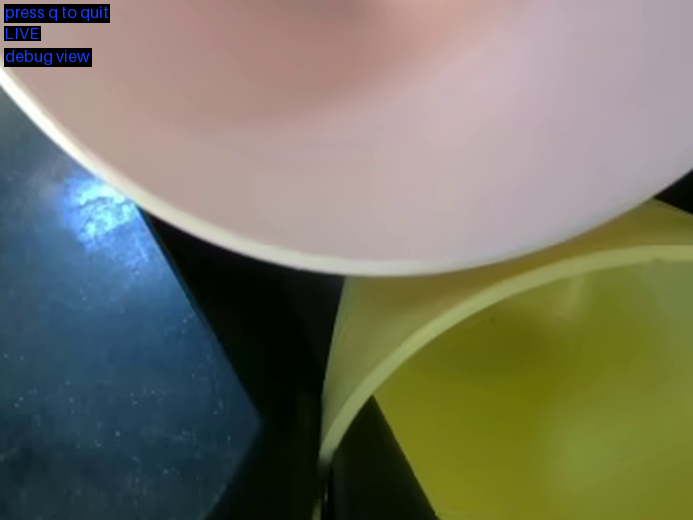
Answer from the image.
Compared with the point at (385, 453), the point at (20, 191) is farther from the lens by 0.059 metres.
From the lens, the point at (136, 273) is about 0.153 metres away.
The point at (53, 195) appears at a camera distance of 0.142 metres.
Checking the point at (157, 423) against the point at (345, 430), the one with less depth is the point at (345, 430).
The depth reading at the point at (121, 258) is 0.151 metres.
